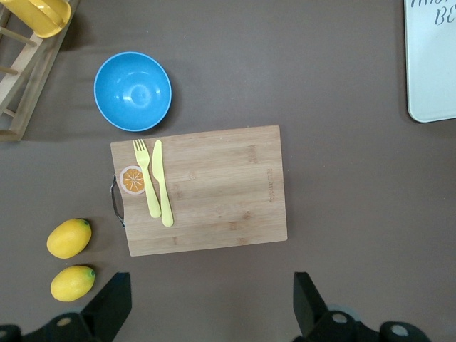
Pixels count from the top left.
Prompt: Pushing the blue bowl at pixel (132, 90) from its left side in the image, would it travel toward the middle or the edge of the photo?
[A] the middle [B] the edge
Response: A

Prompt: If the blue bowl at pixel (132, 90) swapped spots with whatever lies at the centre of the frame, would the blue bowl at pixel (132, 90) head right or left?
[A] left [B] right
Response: B

